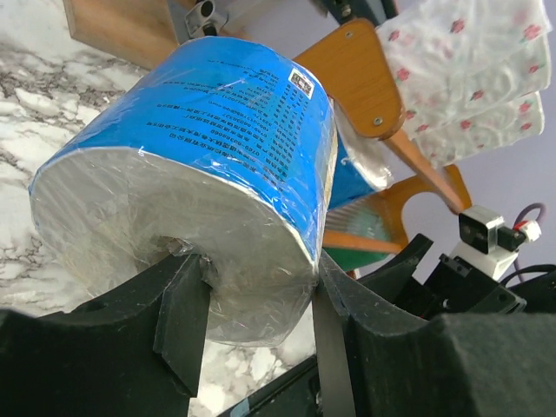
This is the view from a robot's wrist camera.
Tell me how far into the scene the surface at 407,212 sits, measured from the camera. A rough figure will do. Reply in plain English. The depth of the surface at 407,212 is 864 millimeters.
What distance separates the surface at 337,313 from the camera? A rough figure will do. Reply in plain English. In this image, the depth of the surface at 337,313 is roughly 87 millimeters.
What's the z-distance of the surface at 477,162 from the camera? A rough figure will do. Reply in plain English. From the viewpoint of this photo, the surface at 477,162 is 782 millimeters away.
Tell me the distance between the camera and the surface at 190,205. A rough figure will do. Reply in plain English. Looking through the camera, the surface at 190,205 is about 103 millimeters away.
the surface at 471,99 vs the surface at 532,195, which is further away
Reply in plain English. Between the surface at 471,99 and the surface at 532,195, the one lying at greater depth is the surface at 532,195.
